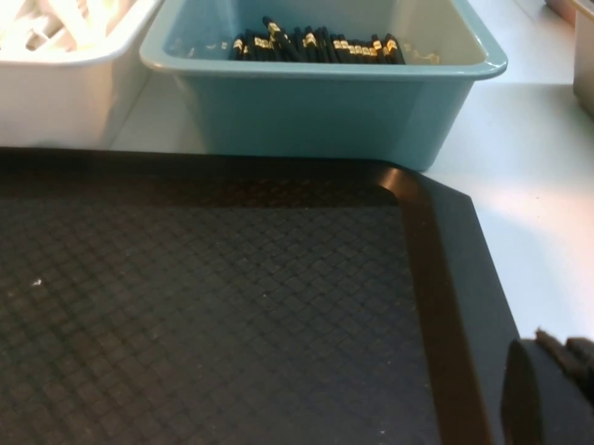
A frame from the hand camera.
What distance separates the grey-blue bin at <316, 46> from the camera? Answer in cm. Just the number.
57.0
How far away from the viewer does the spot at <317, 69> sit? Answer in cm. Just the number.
35.1
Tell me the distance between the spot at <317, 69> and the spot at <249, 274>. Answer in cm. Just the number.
13.4
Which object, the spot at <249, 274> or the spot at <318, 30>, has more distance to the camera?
spot at <318, 30>
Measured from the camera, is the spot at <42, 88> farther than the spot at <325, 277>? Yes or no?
Yes
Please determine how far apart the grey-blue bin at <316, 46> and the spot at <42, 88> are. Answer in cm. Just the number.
28.5
